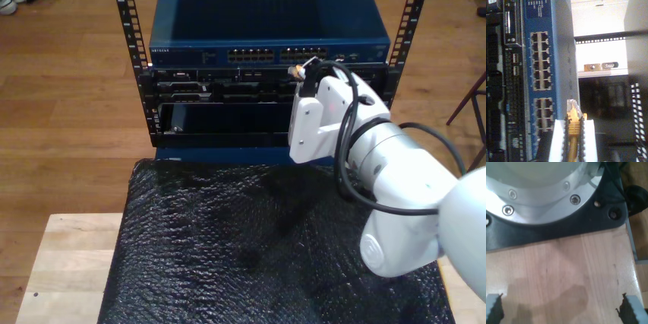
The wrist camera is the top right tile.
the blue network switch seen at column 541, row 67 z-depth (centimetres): 30.6
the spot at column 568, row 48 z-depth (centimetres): 43.3
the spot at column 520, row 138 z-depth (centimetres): 29.1
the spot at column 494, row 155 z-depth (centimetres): 29.4
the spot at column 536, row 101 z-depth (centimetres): 30.3
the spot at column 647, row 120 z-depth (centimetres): 43.9
